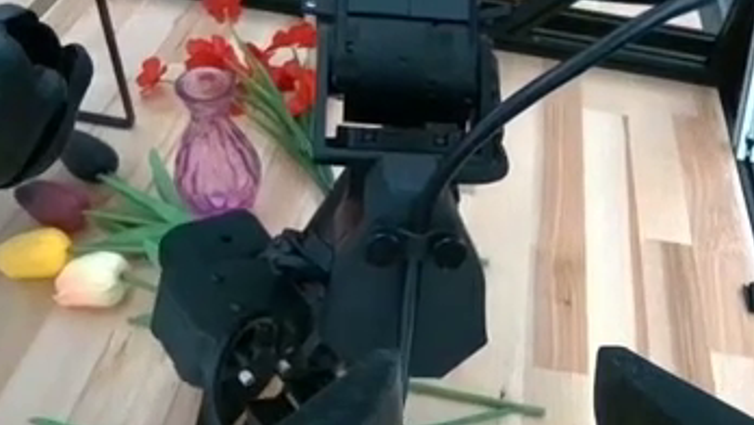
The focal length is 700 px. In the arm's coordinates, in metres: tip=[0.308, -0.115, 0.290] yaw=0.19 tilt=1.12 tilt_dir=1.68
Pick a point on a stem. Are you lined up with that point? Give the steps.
Stem: pixel (512, 406)
Going straight down, the gripper lands: below the picture
Error right in the picture ≈ 0.080 m
Error up in the picture ≈ 0.180 m
Picture right, in the arm's axes = (cos(yaw), sin(yaw)) = (cos(0.19), sin(0.19)) = (0.982, 0.189)
Picture up, in the arm's axes = (-sin(yaw), cos(yaw)) = (-0.189, 0.982)
Move = error right · picture right + error up · picture up = 0.080 · (0.982, 0.189) + 0.180 · (-0.189, 0.982) = (0.045, 0.192) m
New position = tip + move = (0.308, -0.115) + (0.045, 0.192) = (0.353, 0.077) m
Length of the move = √(0.045² + 0.192²) = 0.197 m
Lined up (within 0.02 m)? 0.197 ≥ 0.02, so no
